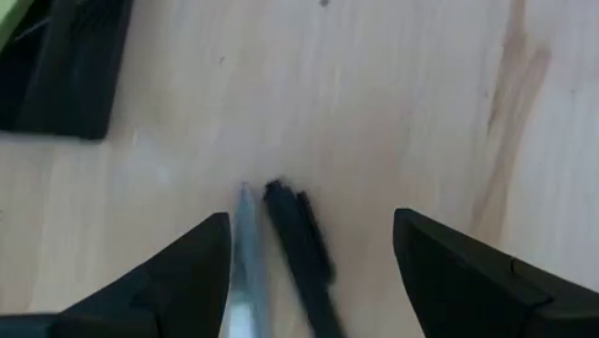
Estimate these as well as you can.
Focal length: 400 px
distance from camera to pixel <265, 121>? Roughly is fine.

Approximately 0.12 m.

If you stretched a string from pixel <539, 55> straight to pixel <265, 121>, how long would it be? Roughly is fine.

About 0.08 m, straight-line.

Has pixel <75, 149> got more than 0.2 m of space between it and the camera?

no

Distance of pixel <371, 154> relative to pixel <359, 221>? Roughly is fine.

About 0.02 m.

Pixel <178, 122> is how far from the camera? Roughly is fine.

I'd say 0.13 m.

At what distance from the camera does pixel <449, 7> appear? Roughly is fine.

I'd say 0.12 m.

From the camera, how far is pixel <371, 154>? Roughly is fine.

About 0.12 m from the camera.

